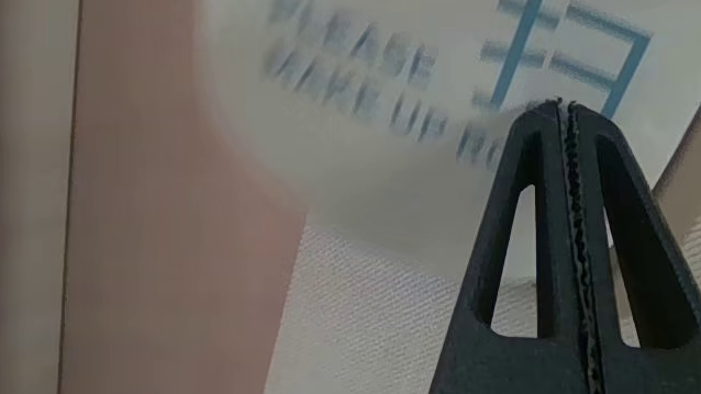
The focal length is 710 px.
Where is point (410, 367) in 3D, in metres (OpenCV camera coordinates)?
(0.019, 0.053, 0.225)

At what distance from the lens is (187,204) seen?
48.3 cm

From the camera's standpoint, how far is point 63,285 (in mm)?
691

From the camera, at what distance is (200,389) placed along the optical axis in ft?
1.695

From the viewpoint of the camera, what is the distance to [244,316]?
1.479ft

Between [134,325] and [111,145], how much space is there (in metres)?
0.139

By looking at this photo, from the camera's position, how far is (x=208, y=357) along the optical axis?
1.639ft

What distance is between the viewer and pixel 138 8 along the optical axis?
19.17 inches

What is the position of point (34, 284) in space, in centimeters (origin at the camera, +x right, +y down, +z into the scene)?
(-25.4, 7.1, 64.7)

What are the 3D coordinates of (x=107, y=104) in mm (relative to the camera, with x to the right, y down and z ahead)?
(-173, -68, 557)

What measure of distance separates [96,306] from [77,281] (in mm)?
37

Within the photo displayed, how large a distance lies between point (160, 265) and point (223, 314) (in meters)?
0.081

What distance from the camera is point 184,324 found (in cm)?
51.8

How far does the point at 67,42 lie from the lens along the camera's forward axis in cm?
56.0

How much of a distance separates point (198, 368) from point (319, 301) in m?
0.284

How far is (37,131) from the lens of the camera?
570mm

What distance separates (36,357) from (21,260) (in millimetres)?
125
